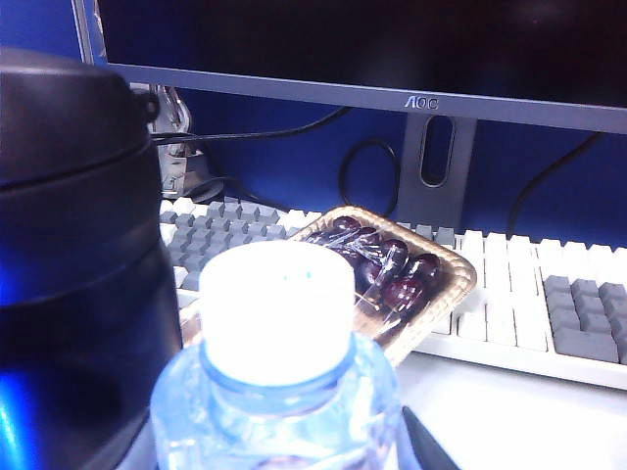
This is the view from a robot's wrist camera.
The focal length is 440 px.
To be in line with the monitor at (392,50), the fingertips should slide 0.055 metres right.
The fingertips would draw even with the monitor at (392,50) after a forward move of 0.279 metres.
